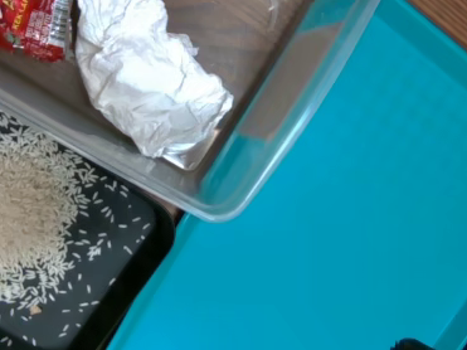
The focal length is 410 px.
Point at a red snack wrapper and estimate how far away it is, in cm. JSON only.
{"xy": [22, 9], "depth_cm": 25.6}
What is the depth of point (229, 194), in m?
0.237
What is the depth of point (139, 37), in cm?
24.3
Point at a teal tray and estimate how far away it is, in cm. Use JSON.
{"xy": [371, 254], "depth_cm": 36.4}
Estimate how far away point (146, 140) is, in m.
0.272
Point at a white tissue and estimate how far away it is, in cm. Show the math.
Location: (161, 100)
Endpoints: (90, 98), (177, 34)
Size in the image = sqrt((177 - 90)^2 + (98 - 34)^2) = 108 px
True size: about 6.8 cm
Distance = focal length * true size / size in the image = 410 * 6.8 / 108 = 25.8 cm
